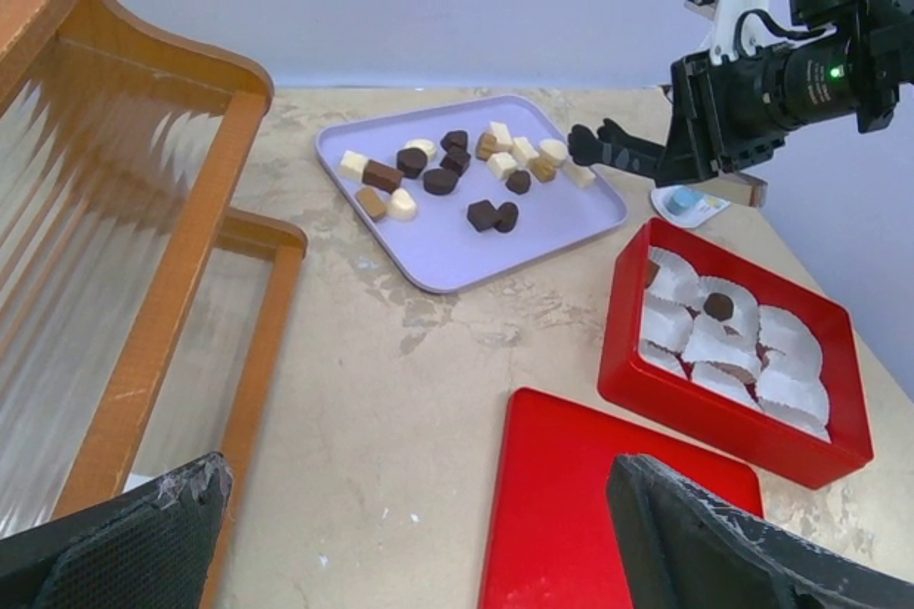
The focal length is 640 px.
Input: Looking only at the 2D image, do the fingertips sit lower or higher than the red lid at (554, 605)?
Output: In the 2D image, the fingertips appear higher than the red lid at (554, 605).
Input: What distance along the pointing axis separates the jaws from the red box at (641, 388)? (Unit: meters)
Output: It's 0.271 m.
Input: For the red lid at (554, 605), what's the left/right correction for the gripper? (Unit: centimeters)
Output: It comes to 7.1 cm right.
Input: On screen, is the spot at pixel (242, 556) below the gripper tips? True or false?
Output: True.
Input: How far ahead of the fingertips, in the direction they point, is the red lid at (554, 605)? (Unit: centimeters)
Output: 9.5 cm ahead.
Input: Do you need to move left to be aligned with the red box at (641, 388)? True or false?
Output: False
